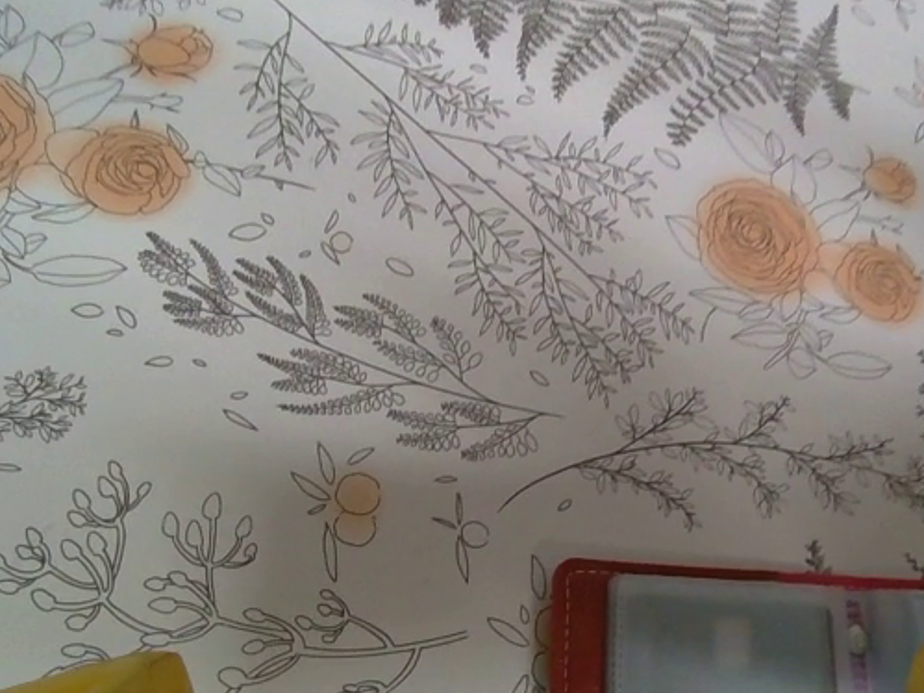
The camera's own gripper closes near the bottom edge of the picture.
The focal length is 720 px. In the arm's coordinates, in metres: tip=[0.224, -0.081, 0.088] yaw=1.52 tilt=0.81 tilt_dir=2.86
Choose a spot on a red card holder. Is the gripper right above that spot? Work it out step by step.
Red card holder: pixel (580, 580)
Going straight down, the gripper lands at: (471, 672)
Offset right in the image ≈ 0.026 m
Offset up in the image ≈ 0.020 m
Image right, in the arm's axes = (cos(yaw), sin(yaw)) = (cos(1.52), sin(1.52)) = (0.051, 0.999)
Image up, in the arm's axes = (-sin(yaw), cos(yaw)) = (-0.999, 0.051)
Move = offset right × image right + offset up × image up = 0.026 × (0.051, 0.999) + 0.020 × (-0.999, 0.051) = (-0.019, 0.027) m
New position = tip + move = (0.224, -0.081) + (-0.019, 0.027) = (0.205, -0.054) m
Length of the move = √((-0.019)² + 0.027²) = 0.033 m
Lined up (within 0.02 m)? 0.033 ≥ 0.02, so no
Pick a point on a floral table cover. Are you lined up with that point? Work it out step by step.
Floral table cover: pixel (371, 295)
Going straight down, the gripper lands at: (471, 672)
Offset right in the image ≈ -0.029 m
Offset up in the image ≈ 0.093 m
Image right, in the arm's axes = (cos(yaw), sin(yaw)) = (cos(1.52), sin(1.52)) = (0.051, 0.999)
Image up, in the arm's axes = (-sin(yaw), cos(yaw)) = (-0.999, 0.051)
Move = offset right × image right + offset up × image up = -0.029 × (0.051, 0.999) + 0.093 × (-0.999, 0.051) = (-0.094, -0.024) m
New position = tip + move = (0.224, -0.081) + (-0.094, -0.024) = (0.130, -0.105) m
Length of the move = √((-0.094)² + (-0.024)²) = 0.097 m
Lined up (within 0.02 m)? 0.097 ≥ 0.02, so no
